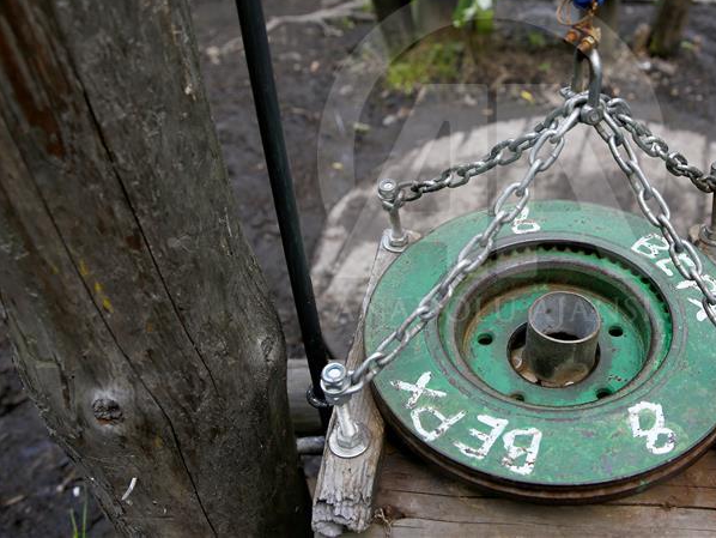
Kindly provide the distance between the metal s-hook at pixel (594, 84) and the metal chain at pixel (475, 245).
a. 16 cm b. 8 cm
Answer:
a
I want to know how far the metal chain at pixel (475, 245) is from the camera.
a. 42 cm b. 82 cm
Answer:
b
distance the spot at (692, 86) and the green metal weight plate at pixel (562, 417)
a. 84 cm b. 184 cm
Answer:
b
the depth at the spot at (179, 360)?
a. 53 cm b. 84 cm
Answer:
b
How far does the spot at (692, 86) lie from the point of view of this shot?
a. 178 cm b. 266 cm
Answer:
b
